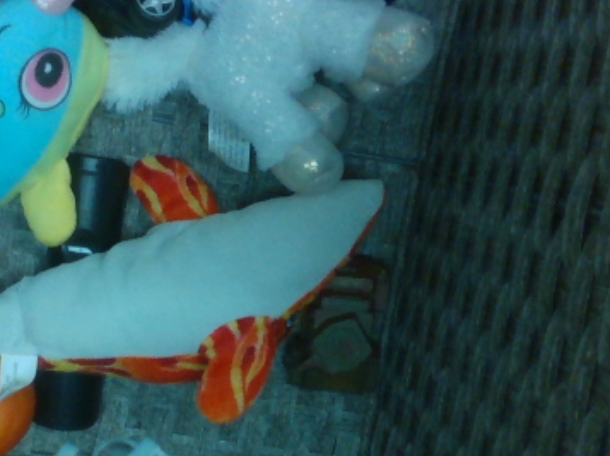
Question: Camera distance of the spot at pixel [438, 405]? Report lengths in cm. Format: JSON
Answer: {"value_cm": 31.0}

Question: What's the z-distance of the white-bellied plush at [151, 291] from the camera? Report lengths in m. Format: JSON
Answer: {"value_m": 0.283}

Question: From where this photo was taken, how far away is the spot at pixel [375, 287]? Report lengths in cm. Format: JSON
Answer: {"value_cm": 35.2}

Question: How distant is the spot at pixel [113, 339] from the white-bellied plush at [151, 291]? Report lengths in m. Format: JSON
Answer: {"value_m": 0.017}

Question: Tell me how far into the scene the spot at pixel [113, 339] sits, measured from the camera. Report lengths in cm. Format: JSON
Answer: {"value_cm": 28.3}

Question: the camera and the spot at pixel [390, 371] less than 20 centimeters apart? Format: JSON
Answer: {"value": false}

